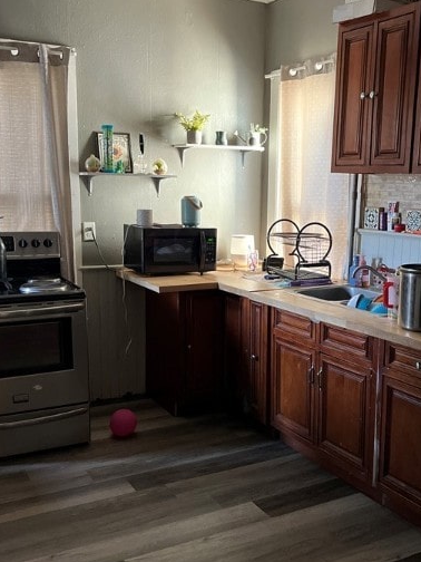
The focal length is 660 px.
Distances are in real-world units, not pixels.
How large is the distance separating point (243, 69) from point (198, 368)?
2.03 metres

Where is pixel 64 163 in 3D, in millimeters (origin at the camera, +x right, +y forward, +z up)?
(-851, 3946, 682)

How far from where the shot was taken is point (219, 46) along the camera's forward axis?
172 inches

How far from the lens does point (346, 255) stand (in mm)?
3773

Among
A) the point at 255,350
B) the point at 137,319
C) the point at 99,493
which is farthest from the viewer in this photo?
the point at 137,319

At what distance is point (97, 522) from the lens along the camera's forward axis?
8.97 ft

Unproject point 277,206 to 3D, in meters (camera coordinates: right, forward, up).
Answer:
(0.45, 4.45, 0.50)

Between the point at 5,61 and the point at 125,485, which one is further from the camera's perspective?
the point at 5,61

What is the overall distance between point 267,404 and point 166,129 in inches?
73.4

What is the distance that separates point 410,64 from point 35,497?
2.57 metres

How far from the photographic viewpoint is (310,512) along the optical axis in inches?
110

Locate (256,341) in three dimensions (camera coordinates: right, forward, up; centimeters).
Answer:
(25, 357, -33)

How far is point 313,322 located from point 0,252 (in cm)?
171

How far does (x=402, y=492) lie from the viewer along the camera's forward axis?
265 cm

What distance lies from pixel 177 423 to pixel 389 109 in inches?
81.9

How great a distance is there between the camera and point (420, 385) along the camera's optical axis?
2506mm

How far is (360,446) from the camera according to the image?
2876mm

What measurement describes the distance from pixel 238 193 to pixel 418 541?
106 inches

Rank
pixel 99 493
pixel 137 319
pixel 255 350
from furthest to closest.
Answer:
pixel 137 319, pixel 255 350, pixel 99 493

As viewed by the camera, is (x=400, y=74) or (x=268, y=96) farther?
(x=268, y=96)

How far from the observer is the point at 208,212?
449 cm

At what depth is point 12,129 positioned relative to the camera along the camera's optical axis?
3.82m
